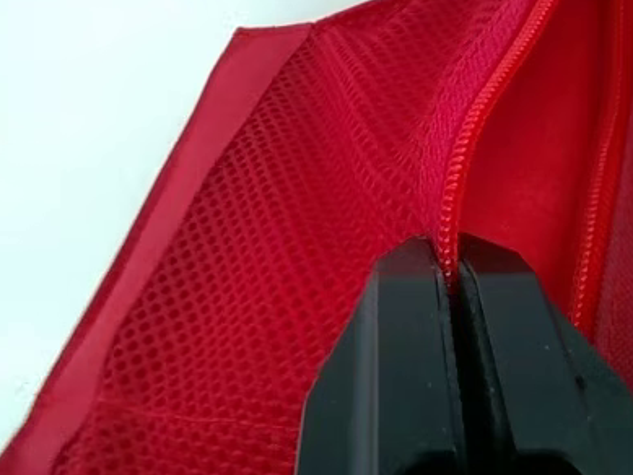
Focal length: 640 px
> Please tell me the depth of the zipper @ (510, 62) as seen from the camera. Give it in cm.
About 10.1 centimeters from the camera.
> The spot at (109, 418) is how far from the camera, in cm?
The camera is 12.7 centimeters from the spot at (109, 418).
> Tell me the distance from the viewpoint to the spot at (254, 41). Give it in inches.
The spot at (254, 41) sits about 8.5 inches away.
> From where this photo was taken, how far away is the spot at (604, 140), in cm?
Roughly 11.6 centimeters from the viewpoint.
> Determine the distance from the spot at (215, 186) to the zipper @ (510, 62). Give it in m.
Just about 0.078 meters.
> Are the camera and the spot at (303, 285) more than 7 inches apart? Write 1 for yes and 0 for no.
0
